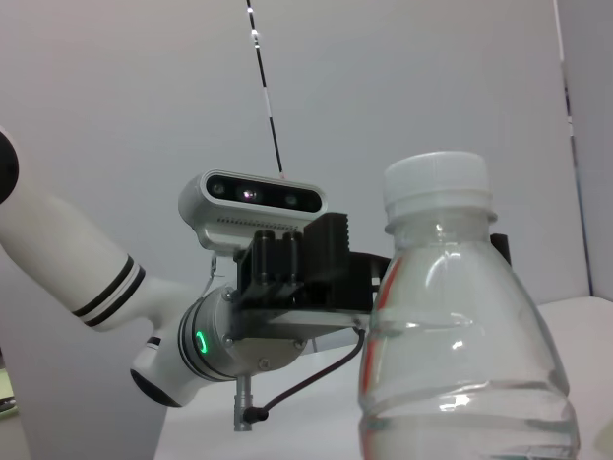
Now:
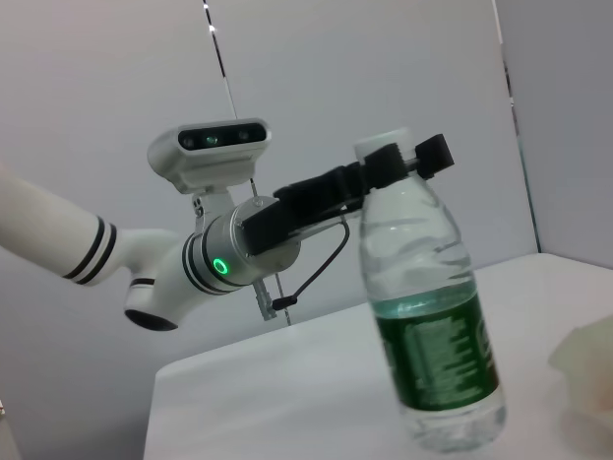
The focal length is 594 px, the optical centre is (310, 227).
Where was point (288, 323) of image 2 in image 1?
[313, 346]
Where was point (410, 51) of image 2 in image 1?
[464, 69]
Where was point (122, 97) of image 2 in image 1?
[159, 101]
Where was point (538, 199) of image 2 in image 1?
[593, 235]
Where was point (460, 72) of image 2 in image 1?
[517, 93]
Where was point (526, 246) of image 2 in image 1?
[577, 286]
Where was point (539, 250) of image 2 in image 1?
[591, 292]
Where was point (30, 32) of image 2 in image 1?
[70, 30]
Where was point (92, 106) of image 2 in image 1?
[128, 110]
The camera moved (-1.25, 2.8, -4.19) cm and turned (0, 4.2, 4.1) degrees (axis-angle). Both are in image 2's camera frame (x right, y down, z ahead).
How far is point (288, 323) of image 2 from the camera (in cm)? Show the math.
Match in image 1: (313, 346)
Lens distortion: small
Without the rotation = (313, 346) rotated by (0, -4.2, -4.1) degrees = (278, 347)
Disparity in y = 347 - 323 = 24 px
Pixels from centre = 347 - 227 = 120 px
Depth = (focal length · move down - pixels from centre · move ahead) / disparity = (594 · 2.8 - 120 · (-4.19)) / 24 = (1663.2 - (-502.8)) / 24 = 2166 / 24 = 90.2 cm
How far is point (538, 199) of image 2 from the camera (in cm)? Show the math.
Match in image 1: (593, 235)
Lens distortion: small
Without the rotation = (593, 235) rotated by (0, -4.2, -4.1) degrees = (541, 217)
Disparity in y = 217 - 199 = 18 px
Pixels from centre = 217 - 227 = -10 px
Depth = (focal length · move down - pixels from centre · move ahead) / disparity = (594 · 2.8 - (-10) · (-4.19)) / 18 = (1663.2 - 41.9) / 18 = 1621.3 / 18 = 90.1 cm
